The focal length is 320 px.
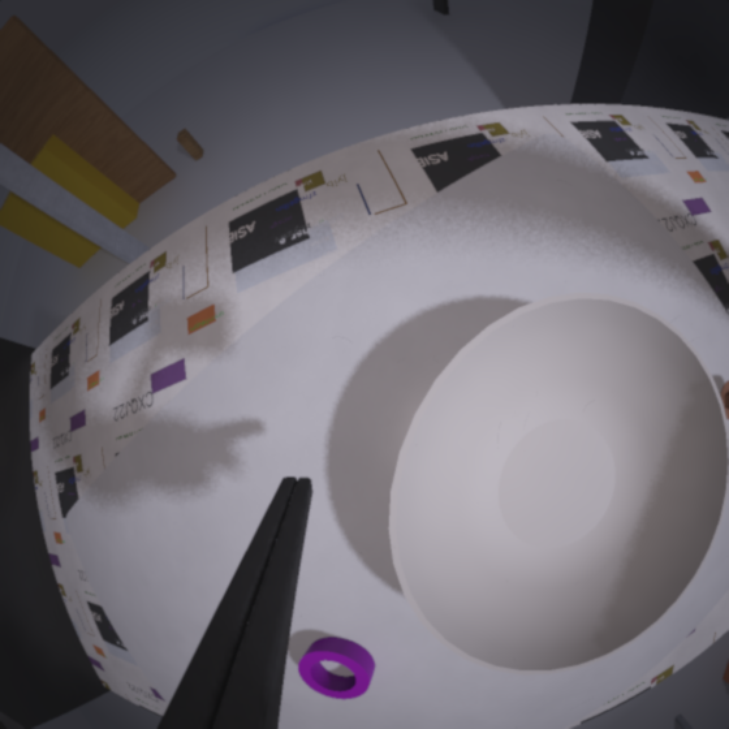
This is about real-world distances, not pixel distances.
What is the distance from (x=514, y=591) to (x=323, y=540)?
0.397 ft

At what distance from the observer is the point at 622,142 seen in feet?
0.617

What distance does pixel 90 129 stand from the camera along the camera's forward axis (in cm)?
90.4

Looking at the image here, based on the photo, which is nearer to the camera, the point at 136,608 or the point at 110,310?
the point at 136,608

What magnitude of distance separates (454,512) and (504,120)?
0.324m

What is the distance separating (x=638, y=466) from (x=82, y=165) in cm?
227.6

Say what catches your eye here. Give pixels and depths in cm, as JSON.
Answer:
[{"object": "bowl", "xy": [560, 484], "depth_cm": 15.4}]

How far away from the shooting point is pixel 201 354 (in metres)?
0.229

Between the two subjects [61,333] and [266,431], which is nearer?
[266,431]

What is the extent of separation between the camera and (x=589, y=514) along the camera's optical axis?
0.145 m

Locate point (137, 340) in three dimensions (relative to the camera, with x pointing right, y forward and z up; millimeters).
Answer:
(-217, 252, 23)

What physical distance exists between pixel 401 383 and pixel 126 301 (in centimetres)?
29.5

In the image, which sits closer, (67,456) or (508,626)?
(508,626)

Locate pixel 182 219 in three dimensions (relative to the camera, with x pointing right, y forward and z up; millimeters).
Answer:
(-955, 1375, 763)

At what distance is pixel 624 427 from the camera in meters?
0.147

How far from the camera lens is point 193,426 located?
0.217m

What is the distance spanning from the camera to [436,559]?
13.6 cm

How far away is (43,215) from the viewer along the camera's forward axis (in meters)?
1.071
